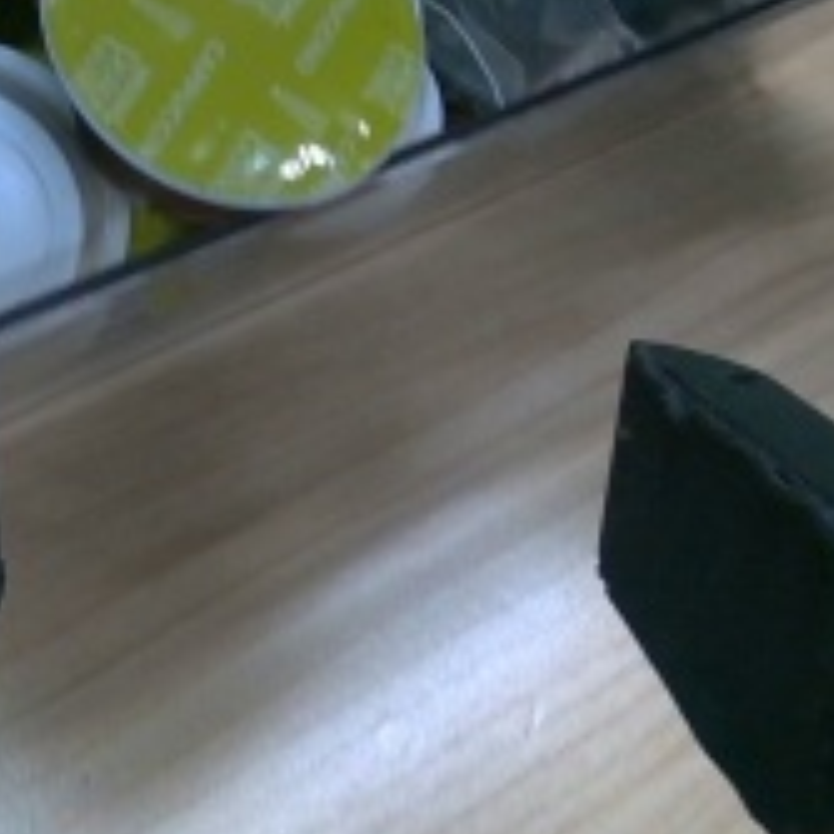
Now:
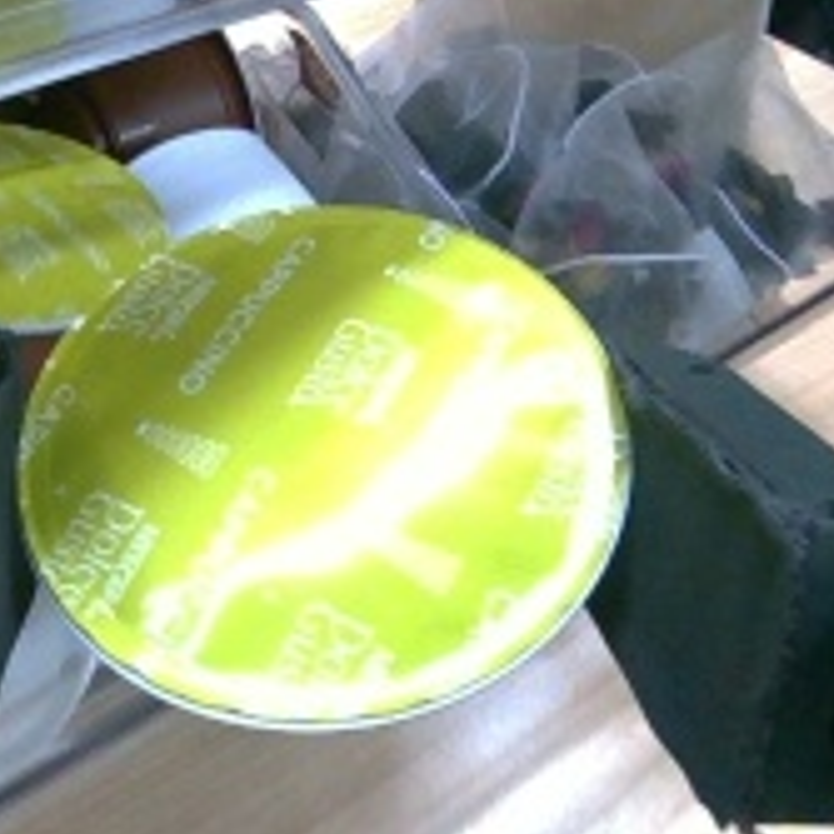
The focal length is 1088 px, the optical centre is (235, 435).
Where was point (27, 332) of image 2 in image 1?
out of view
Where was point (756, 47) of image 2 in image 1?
out of view
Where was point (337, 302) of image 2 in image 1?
moved
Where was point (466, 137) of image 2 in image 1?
out of view
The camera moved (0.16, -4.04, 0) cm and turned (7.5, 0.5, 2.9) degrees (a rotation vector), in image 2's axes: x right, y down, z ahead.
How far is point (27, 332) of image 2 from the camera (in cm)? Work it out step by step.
Same point in image 1: out of view, so can't triangulate
Depth by eye ≈ 15.0 cm
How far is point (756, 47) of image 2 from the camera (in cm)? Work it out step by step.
Same point in image 1: out of view, so can't triangulate
Depth by eye ≈ 25.0 cm
